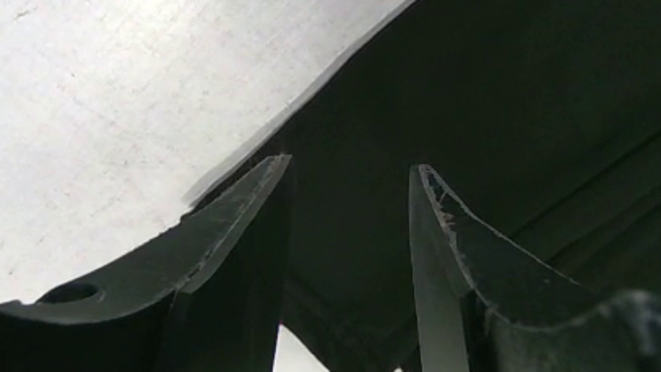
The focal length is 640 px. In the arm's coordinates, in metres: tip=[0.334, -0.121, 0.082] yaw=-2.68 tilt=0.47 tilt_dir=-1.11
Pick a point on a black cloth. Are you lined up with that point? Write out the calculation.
Black cloth: pixel (645, 80)
Going straight down, the gripper lands at: (358, 69)
Gap right in the image ≈ 0.096 m
Gap up in the image ≈ -0.003 m
Image right, in the arm's axes = (cos(yaw), sin(yaw)) = (cos(-2.68), sin(-2.68)) = (-0.895, -0.445)
Image up, in the arm's axes = (-sin(yaw), cos(yaw)) = (0.445, -0.895)
Move = gap right × image right + gap up × image up = 0.096 × (-0.895, -0.445) + (-0.003) × (0.445, -0.895) = (-0.087, -0.040) m
Target = tip + move = (0.334, -0.121) + (-0.087, -0.040) = (0.247, -0.161) m
Distance to move = √((-0.087)² + (-0.040)²) = 0.096 m
Lined up (within 0.02 m)? 0.096 ≥ 0.02, so no
